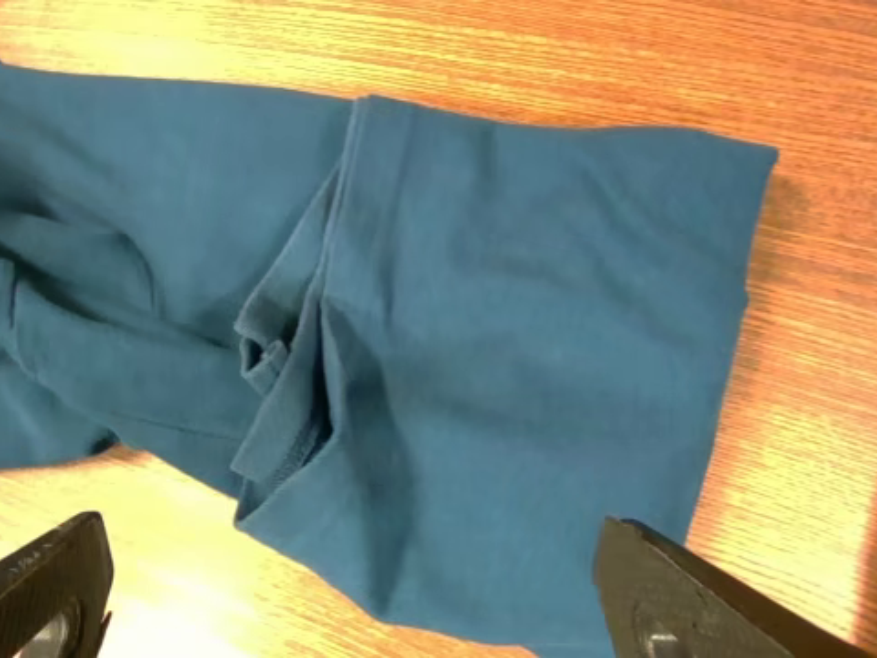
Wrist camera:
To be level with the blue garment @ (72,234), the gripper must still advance 226 mm.
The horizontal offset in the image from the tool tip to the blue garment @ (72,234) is 154 mm left.
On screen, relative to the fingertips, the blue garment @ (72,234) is higher.
